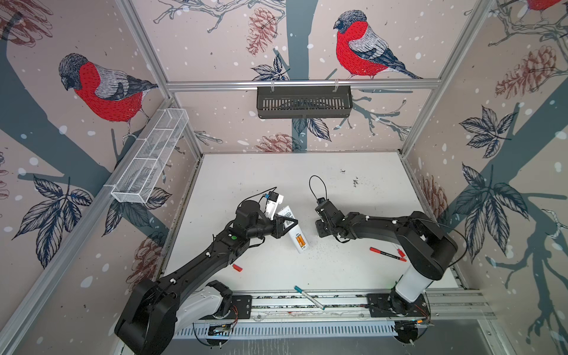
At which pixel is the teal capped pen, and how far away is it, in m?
(300, 290), 0.778 m
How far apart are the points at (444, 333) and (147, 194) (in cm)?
106.4
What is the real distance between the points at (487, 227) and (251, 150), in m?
1.109
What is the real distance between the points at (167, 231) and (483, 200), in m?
1.271
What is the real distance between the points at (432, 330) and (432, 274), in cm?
40.3
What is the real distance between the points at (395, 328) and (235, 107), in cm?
111.3
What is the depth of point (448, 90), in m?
0.952
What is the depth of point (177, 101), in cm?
103.6
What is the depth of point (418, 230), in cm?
53.1
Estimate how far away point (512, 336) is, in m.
0.688
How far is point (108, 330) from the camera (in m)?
0.669
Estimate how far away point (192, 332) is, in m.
0.707
